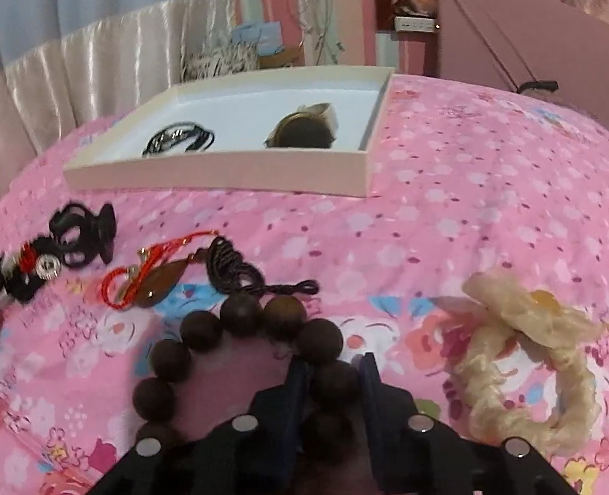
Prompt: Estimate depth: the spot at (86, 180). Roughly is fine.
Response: 27cm.

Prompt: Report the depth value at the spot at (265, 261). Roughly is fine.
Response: The depth is 17cm.

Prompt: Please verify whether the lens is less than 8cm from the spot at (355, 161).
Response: no

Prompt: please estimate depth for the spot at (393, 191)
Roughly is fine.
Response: Maybe 20cm.

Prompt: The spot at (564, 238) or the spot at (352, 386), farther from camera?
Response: Farther: the spot at (564, 238)

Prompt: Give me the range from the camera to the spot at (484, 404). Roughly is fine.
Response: I'd say 9cm.

